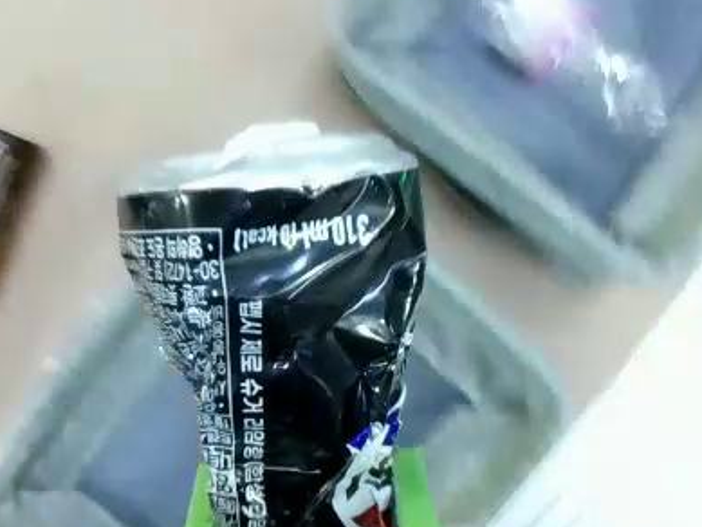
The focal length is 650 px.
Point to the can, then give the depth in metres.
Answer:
[278, 408], 0.105 metres

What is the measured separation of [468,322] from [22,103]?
1.014 feet

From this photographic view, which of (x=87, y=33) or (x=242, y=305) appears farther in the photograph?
(x=87, y=33)

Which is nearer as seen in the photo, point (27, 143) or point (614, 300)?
point (27, 143)

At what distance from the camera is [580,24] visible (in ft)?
1.291

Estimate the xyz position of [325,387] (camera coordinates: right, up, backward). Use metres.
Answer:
(-0.004, -0.020, -0.105)

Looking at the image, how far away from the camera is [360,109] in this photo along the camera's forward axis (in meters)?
0.392

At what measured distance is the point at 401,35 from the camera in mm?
378

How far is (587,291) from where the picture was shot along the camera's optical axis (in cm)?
39.8

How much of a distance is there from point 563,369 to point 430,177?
0.477 feet

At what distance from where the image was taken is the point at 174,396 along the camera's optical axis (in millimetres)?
379

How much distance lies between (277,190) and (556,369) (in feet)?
1.109

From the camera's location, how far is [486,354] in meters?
0.371

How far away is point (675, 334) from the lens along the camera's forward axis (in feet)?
1.786

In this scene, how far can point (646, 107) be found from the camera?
0.394 meters

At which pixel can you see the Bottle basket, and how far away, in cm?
(58,462), 36.4 cm

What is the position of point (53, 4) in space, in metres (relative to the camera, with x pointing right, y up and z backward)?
(-0.190, 0.176, -0.379)

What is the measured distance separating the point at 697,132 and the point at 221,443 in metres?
0.383
